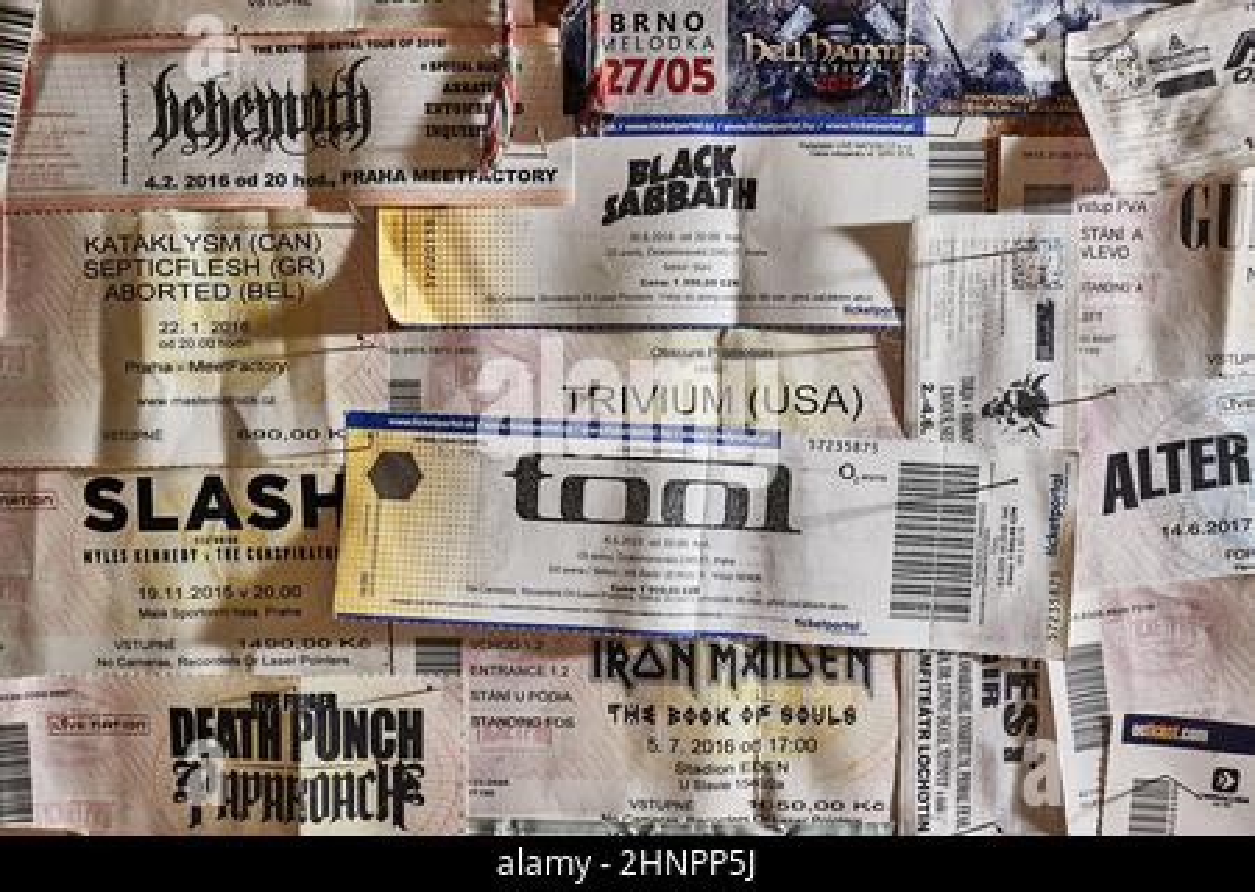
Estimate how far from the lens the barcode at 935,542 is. About 52.8 centimetres
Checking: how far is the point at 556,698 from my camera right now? About 54.0 centimetres
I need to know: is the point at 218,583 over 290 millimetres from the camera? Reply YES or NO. YES
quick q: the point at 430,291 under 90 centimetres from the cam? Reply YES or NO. YES
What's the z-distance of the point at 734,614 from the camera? About 53.0 centimetres
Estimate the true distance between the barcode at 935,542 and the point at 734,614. About 5.8 centimetres
